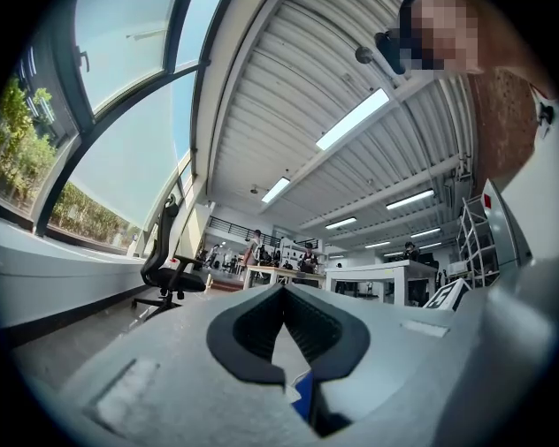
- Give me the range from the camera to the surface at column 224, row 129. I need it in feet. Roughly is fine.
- 7 feet
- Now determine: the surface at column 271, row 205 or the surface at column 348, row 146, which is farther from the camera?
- the surface at column 271, row 205
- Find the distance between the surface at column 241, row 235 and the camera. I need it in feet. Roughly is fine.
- 16 feet
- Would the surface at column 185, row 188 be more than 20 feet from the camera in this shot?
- no
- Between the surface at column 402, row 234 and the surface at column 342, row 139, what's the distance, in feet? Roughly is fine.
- 16 feet
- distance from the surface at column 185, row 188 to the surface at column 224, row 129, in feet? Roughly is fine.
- 5 feet
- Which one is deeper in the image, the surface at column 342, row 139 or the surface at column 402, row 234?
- the surface at column 402, row 234
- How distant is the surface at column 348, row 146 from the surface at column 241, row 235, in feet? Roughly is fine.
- 14 feet
